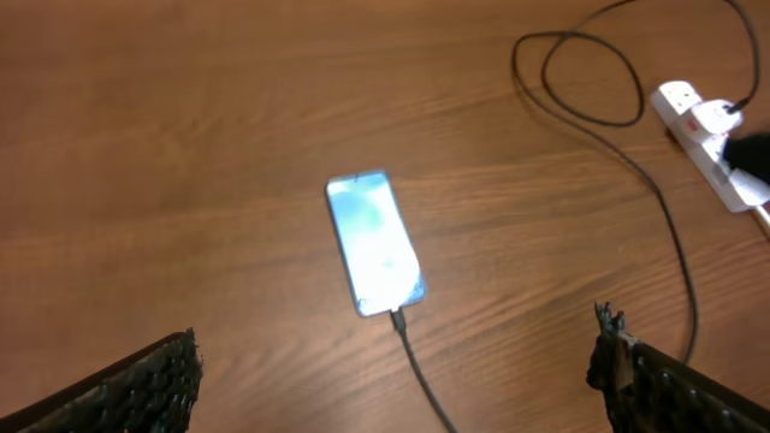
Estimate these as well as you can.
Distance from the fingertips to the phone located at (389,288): 12.7 inches.
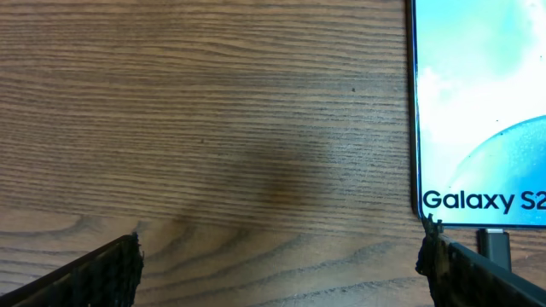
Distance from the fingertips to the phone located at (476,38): 5.9 inches.
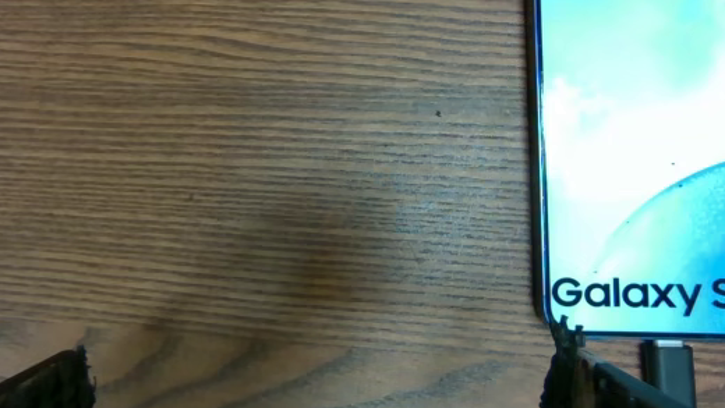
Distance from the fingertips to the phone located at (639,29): 5.9 inches.
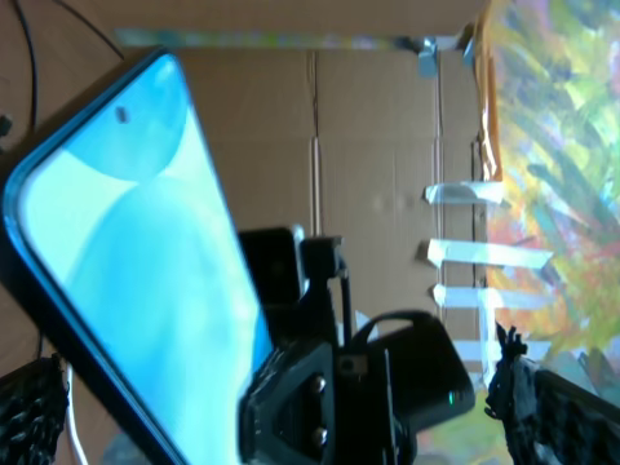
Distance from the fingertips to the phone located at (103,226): 2.0 inches.
